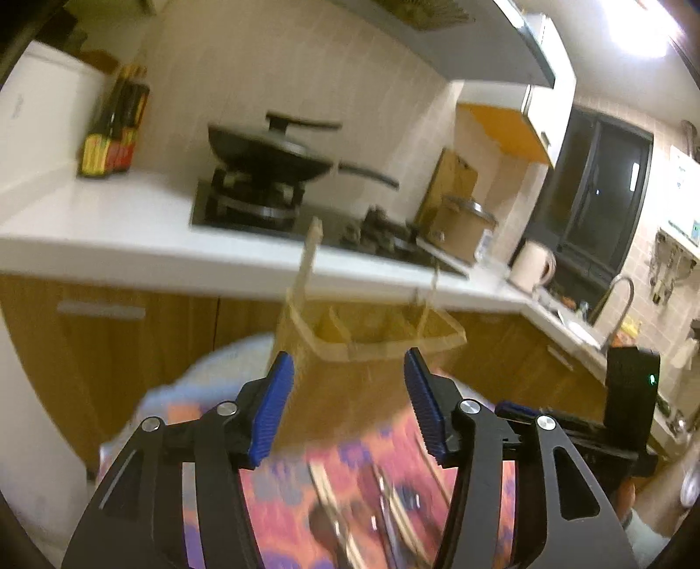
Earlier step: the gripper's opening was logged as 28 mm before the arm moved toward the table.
Give me the depth of the spot at pixel (x=198, y=231). Use centimetres. Roughly is fine. 33
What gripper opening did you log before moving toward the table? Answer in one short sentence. The logged gripper opening was 28 mm.
Along the optical axis, what's the offset from the lidded black wok at (x=271, y=149) to the kettle at (x=532, y=267)? Use centimetres. Roughly is fine. 62
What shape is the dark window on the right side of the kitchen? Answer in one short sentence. The window is rectangular.
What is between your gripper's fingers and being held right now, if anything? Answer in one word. Nothing
Is the spot at (x=464, y=223) further away from the camera than the spot at pixel (x=273, y=276)? True or false? True
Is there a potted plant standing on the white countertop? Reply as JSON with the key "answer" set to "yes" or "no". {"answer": "no"}
